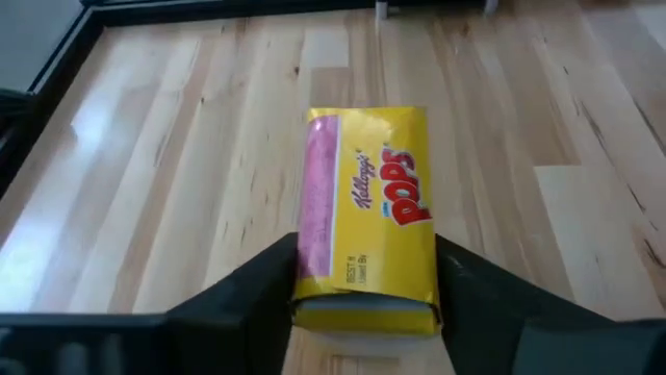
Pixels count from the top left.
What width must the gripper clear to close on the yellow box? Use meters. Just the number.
0.036
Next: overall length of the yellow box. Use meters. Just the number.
0.067
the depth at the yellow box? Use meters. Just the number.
0.079
